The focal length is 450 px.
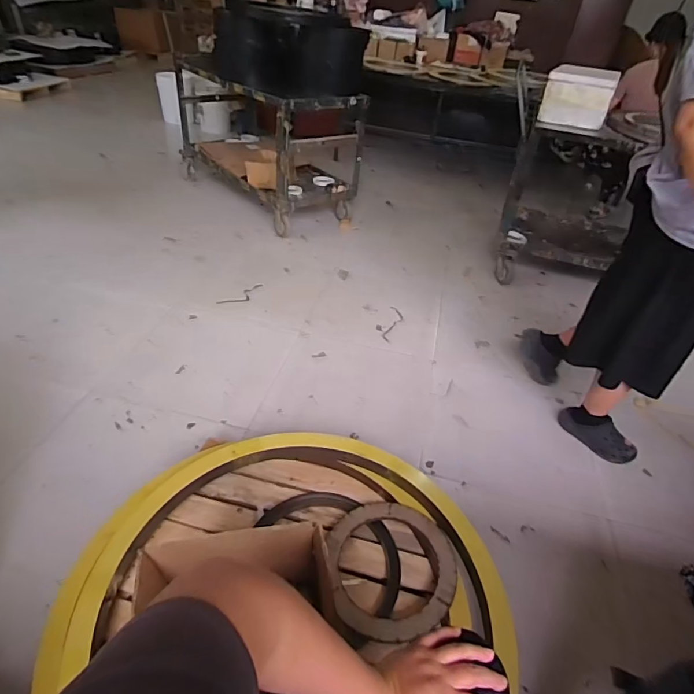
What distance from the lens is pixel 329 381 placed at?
1.800m

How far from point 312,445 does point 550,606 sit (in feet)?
2.560

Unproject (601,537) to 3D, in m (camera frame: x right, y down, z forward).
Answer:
(0.764, 0.571, 1.356)

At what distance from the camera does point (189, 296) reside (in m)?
2.176

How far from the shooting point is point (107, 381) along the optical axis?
1.684m

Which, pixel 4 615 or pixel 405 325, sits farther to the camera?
pixel 405 325

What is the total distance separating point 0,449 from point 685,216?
2083mm

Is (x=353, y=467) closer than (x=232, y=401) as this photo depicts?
Yes

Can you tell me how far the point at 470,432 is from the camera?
1659mm

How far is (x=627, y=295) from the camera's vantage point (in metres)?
1.264

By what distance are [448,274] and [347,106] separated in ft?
3.606

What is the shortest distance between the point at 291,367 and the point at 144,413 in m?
0.569

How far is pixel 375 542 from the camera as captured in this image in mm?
1177

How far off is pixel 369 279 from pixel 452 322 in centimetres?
55.1

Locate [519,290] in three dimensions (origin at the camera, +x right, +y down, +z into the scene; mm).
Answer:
(962, -318, 2521)

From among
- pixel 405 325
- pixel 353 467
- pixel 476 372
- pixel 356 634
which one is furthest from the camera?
pixel 405 325

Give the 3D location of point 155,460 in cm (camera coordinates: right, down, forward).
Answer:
(-61.5, 36.2, 145.0)

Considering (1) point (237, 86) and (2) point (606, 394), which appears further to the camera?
(1) point (237, 86)

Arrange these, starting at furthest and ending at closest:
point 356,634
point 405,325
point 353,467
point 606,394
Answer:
1. point 405,325
2. point 606,394
3. point 353,467
4. point 356,634

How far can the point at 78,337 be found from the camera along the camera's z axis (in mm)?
1899

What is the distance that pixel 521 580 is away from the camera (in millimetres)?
1267

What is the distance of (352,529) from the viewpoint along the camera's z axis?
1148mm

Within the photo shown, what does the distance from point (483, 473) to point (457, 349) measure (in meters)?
0.654
